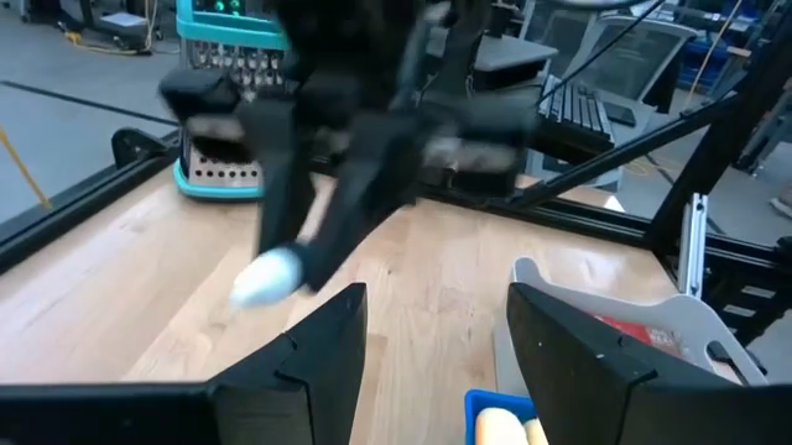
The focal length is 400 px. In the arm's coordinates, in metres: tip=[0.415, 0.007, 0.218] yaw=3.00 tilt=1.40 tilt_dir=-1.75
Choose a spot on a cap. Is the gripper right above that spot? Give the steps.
Cap: pixel (267, 278)
Spot straight below the gripper: below the image
Error right in the image ≈ -0.054 m
Error up in the image ≈ 0.032 m
Image right, in the arm's axes = (cos(yaw), sin(yaw)) = (cos(3.00), sin(3.00)) = (-0.990, 0.141)
Image up, in the arm's axes = (-sin(yaw), cos(yaw)) = (-0.141, -0.990)
Move = error right × image right + error up × image up = -0.054 × (-0.990, 0.141) + 0.032 × (-0.141, -0.990) = (0.049, -0.039) m
Goal = tip + move = (0.415, 0.007) + (0.049, -0.039) = (0.464, -0.032) m
Length of the move = √(0.049² + (-0.039)²) = 0.063 m
Lined up (within 0.02 m)? 0.063 ≥ 0.02, so no
